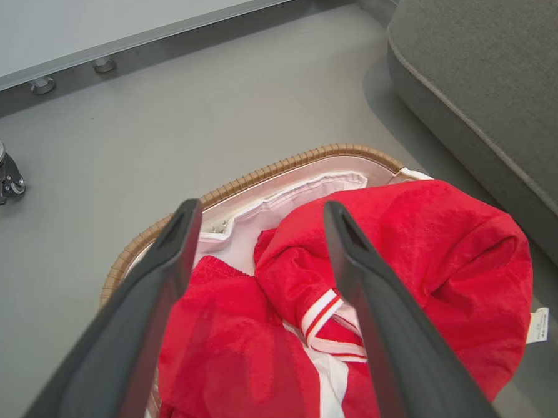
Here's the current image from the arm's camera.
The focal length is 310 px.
Query: camera to the caster located at x=0, y=178 distance pls
Measure in inches. Roughly is fine.
Result: The depth is 14 inches.
Query: Could you check which is nearer to the camera, the spot at pixel x=513, y=336 or the spot at pixel x=354, y=58?
Result: the spot at pixel x=513, y=336
Query: which is deeper the spot at pixel x=34, y=385 or the red clothing located at x=416, y=240
Result: The spot at pixel x=34, y=385 is more distant.
